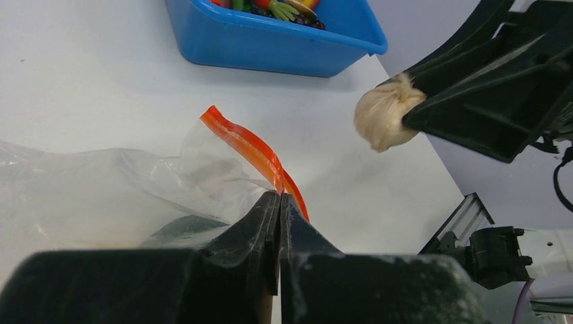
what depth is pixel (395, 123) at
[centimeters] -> 18.8 cm
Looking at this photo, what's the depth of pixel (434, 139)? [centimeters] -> 77.0 cm
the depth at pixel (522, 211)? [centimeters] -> 68.9 cm
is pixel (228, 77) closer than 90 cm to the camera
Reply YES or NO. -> YES
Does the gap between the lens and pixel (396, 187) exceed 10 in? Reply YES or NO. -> YES
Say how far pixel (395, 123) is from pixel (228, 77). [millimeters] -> 347 mm
